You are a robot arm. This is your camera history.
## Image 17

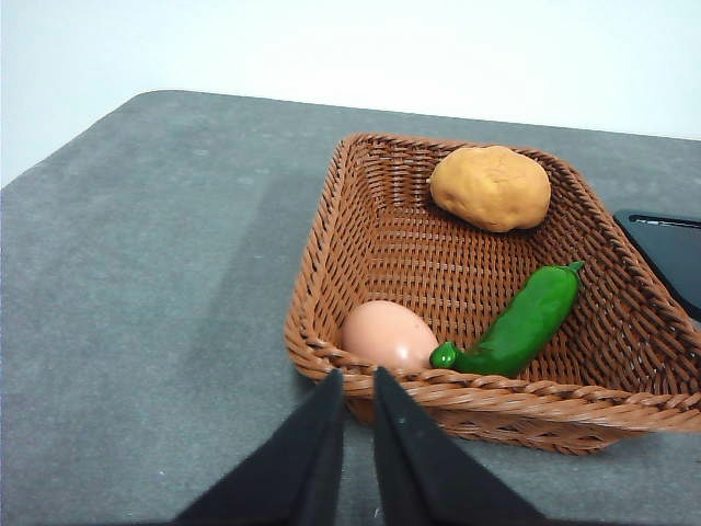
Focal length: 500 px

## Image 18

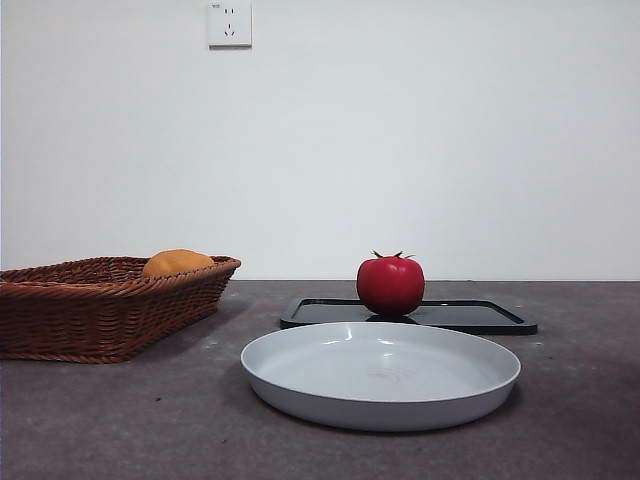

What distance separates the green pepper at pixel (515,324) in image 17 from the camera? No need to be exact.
27 centimeters.

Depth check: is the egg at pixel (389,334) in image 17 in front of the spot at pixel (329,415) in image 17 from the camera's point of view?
No.

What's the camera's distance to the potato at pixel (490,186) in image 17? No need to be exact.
37 centimeters.

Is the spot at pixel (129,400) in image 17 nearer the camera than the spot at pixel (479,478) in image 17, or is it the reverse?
The spot at pixel (479,478) in image 17.

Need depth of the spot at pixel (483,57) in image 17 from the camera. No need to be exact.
66 centimeters.

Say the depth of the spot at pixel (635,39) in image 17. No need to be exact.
65 centimeters.

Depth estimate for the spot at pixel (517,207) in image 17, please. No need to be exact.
38 centimeters.

